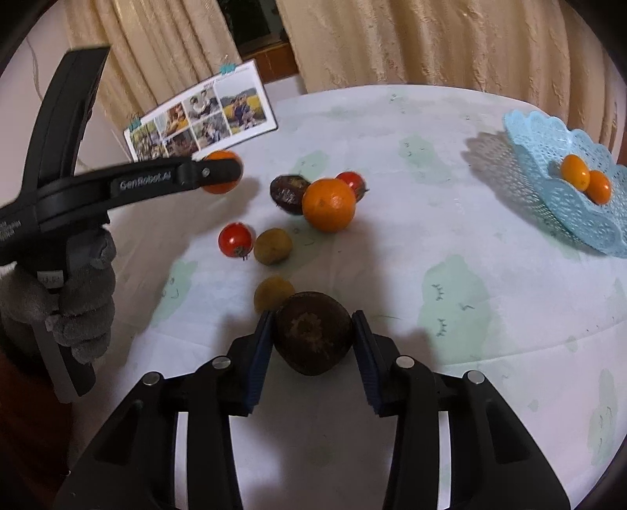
The spot at column 482, row 99 appears at a camera distance of 0.30 m.
The spot at column 188, row 369 and the spot at column 149, row 229 sit about 0.23 m from each other.
Measured from the camera, the spot at column 266, row 440 is 0.10 m away.
Along the camera's viewing axis, the spot at column 188, row 369 is 0.14 m out.
Of the spot at column 244, row 93 and the spot at column 166, row 92, the shallower in depth is the spot at column 244, row 93.
The spot at column 483, row 96 is at a depth of 0.31 m.
